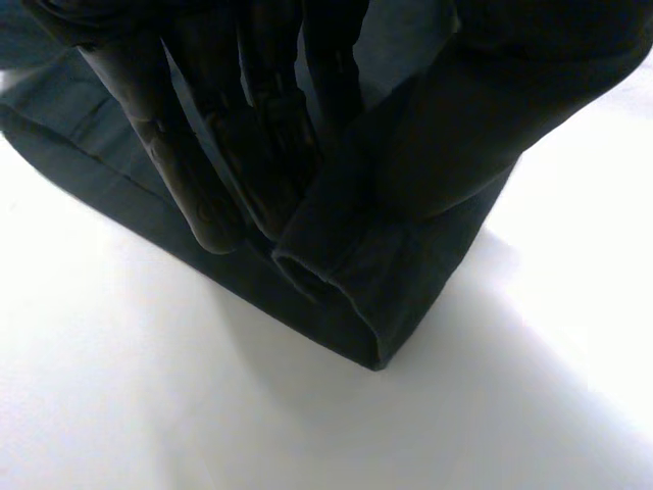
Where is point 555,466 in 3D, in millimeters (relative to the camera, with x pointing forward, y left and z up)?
(165, -95, -90)

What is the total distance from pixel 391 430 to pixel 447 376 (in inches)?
1.38

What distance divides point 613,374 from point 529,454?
0.06 m

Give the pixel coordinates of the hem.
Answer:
[408,255]

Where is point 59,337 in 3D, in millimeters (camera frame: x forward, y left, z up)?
(197, 133, -44)

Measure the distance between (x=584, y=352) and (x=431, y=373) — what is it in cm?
7.1

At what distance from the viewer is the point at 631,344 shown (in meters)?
0.18

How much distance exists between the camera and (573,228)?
0.21m

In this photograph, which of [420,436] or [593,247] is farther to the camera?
[593,247]

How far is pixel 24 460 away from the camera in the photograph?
0.18 metres

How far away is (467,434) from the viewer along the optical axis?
0.562 ft

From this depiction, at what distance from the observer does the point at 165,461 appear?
17.4 centimetres

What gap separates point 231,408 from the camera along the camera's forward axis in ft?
0.59

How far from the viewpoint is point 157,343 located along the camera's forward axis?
0.637ft

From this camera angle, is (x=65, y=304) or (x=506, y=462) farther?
(x=65, y=304)

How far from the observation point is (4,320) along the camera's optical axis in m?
0.20

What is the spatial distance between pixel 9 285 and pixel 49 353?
4.7cm
